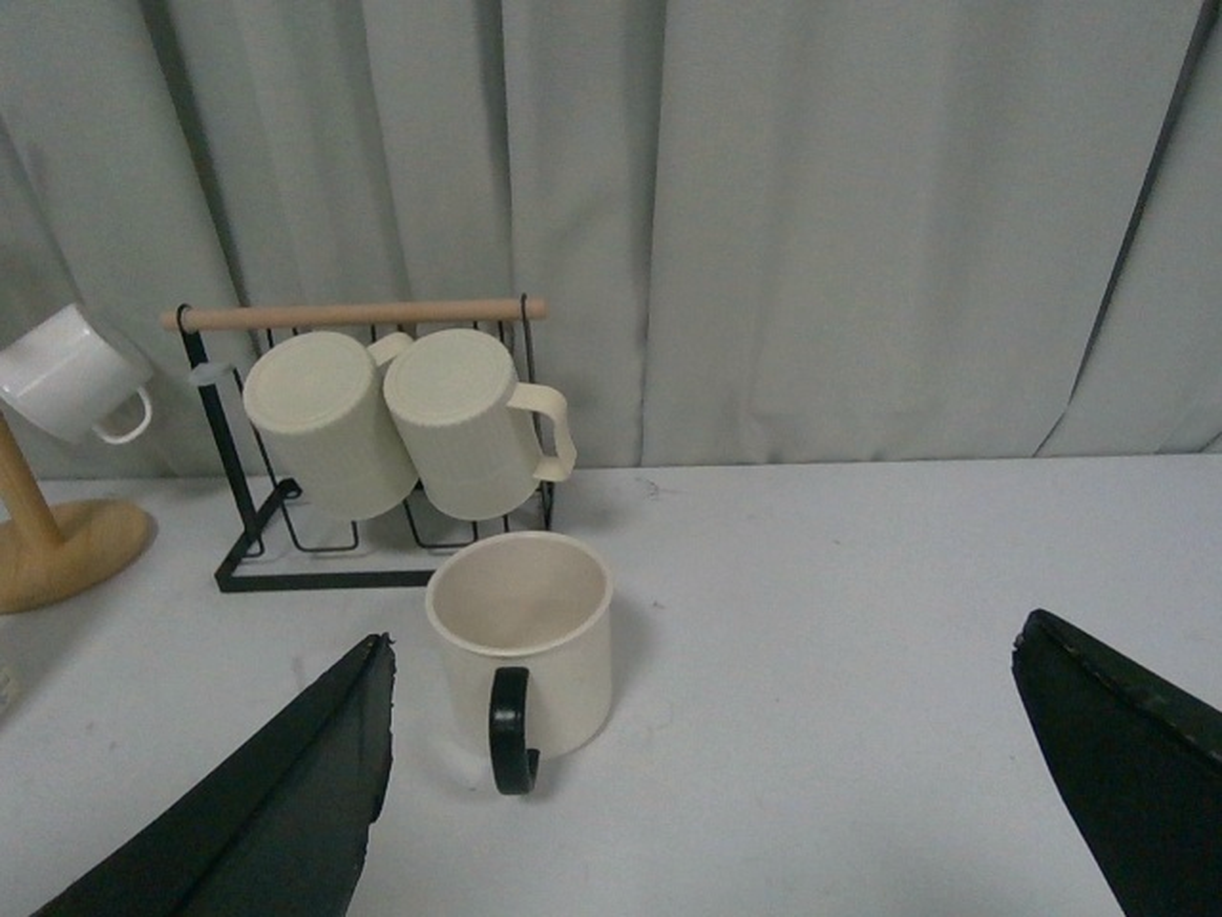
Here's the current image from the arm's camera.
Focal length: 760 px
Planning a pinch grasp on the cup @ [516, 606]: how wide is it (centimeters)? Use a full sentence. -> The span of the cup @ [516, 606] from edge to edge is 8.2 centimeters.
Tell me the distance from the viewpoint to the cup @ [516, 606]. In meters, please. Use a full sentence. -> The range from the camera to the cup @ [516, 606] is 0.448 meters.
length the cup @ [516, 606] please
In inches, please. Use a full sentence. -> Tip to tip, the cup @ [516, 606] measures about 4.7 inches.
